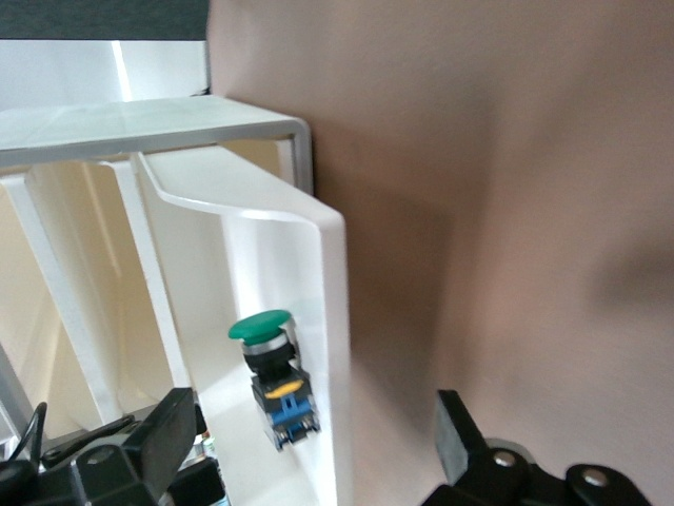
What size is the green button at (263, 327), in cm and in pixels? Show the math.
True span ≈ 3.6 cm
Opposite edges: (230, 338), (288, 319)
Span in the image = √((288 - 230)² + (338 - 319)²) = 61 px
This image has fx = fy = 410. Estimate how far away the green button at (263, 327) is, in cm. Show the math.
Distance from the camera = focal length × true span / span in the image = 410 × 3.6 / 61 = 24.2 cm
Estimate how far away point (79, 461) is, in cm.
10.3
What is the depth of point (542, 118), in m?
0.162
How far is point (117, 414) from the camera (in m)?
0.383
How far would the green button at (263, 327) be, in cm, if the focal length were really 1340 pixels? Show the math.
Distance from the camera = focal length × true span / span in the image = 1340 × 3.6 / 61 = 79.1 cm
